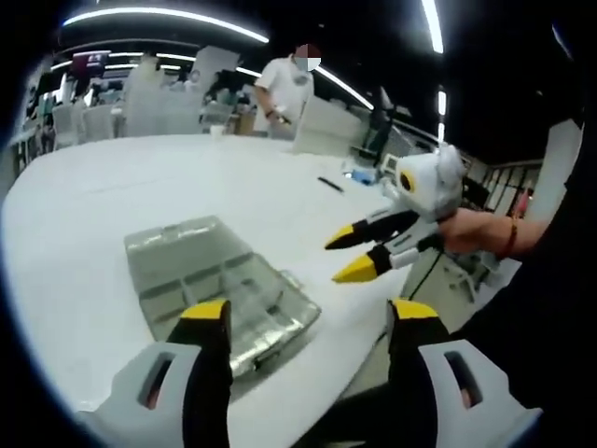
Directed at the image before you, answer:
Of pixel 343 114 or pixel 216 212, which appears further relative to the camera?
pixel 343 114

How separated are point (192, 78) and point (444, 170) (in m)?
4.939

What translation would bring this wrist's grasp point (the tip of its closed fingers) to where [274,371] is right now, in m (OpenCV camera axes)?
(-0.031, 0.112, 0.037)

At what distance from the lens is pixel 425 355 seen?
5.2 cm

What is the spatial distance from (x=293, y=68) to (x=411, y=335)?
176.1cm

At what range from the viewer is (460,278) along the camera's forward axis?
1.888m

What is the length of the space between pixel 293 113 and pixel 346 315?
154.9cm

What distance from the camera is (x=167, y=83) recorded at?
9.399 ft

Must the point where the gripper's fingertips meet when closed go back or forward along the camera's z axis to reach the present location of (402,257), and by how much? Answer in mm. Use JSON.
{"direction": "forward", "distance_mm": 71}

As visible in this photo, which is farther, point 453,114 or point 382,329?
point 453,114

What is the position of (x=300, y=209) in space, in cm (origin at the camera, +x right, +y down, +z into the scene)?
(-1.5, -2.0, 50.6)

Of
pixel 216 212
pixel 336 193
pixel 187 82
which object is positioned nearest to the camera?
pixel 216 212

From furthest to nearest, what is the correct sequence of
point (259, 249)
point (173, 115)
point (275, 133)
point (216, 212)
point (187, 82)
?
point (187, 82), point (275, 133), point (173, 115), point (216, 212), point (259, 249)

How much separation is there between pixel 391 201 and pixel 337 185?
31.7 centimetres

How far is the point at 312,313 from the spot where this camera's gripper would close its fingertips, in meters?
0.090

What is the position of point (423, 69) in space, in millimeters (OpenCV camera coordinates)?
(2204, -2801, 2472)

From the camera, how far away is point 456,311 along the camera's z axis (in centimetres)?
141.9

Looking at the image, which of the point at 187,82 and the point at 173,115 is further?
the point at 187,82

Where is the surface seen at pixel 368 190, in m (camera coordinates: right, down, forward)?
(0.294, -0.126, 0.901)

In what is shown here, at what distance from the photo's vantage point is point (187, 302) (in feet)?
0.614

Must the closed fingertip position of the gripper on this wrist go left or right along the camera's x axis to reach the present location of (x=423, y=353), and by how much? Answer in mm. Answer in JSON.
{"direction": "right", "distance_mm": 48}

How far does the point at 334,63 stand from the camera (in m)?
3.572

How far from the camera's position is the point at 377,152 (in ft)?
6.038

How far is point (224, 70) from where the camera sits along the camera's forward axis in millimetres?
2751

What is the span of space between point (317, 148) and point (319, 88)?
3811 millimetres

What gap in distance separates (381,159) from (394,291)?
179.7cm

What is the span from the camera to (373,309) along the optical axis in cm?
28.0
